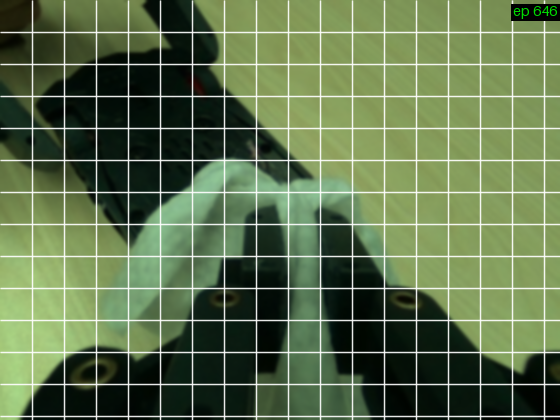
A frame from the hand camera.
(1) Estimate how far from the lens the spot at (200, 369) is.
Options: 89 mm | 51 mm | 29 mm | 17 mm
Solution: 51 mm
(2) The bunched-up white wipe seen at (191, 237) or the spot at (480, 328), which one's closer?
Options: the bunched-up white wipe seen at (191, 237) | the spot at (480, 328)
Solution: the bunched-up white wipe seen at (191, 237)
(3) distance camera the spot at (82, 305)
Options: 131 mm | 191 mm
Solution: 131 mm
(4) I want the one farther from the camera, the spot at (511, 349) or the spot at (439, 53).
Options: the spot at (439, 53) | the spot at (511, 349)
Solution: the spot at (439, 53)
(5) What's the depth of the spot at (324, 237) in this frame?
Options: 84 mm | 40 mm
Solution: 84 mm
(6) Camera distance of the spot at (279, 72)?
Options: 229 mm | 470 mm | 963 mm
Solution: 229 mm
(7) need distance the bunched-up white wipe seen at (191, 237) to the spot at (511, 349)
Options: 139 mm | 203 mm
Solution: 139 mm
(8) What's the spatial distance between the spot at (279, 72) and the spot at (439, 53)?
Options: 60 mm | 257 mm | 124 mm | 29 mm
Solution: 124 mm
